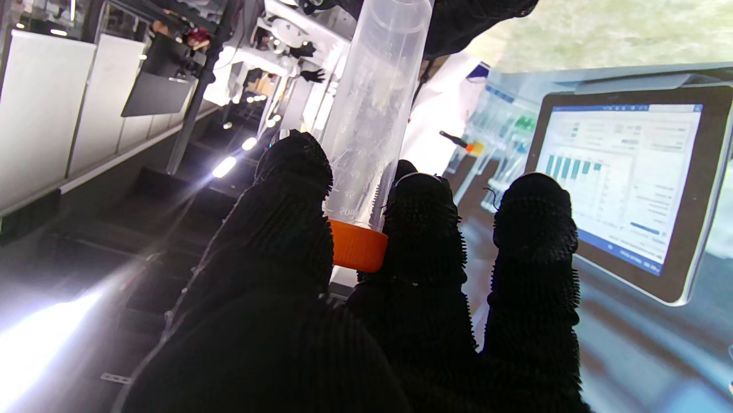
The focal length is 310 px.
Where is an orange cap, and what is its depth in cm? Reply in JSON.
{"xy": [356, 246], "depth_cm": 11.4}
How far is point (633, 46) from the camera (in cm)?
49.4
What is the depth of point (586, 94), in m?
0.759
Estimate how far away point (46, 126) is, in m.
2.692
